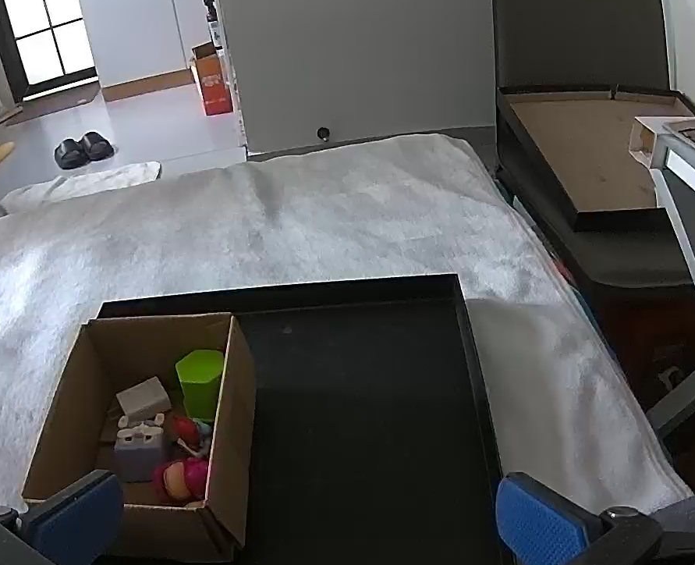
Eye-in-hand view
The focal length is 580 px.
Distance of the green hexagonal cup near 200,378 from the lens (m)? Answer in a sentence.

The depth at the green hexagonal cup near 200,378 is 0.469 metres.

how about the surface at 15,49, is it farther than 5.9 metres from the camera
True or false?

False

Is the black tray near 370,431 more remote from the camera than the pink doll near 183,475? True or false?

True

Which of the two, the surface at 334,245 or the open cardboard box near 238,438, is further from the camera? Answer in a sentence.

Between the open cardboard box near 238,438 and the surface at 334,245, the one that lies farther from the camera is the surface at 334,245.

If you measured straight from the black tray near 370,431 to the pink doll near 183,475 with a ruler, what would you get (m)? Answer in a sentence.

The estimated distance from the pink doll near 183,475 to the black tray near 370,431 is 0.166 metres.

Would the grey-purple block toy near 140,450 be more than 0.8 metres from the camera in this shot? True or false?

False

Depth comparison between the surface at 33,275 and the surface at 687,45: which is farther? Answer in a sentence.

Ranking the surface at 33,275 and the surface at 687,45 by depth, the farther comes out as the surface at 687,45.

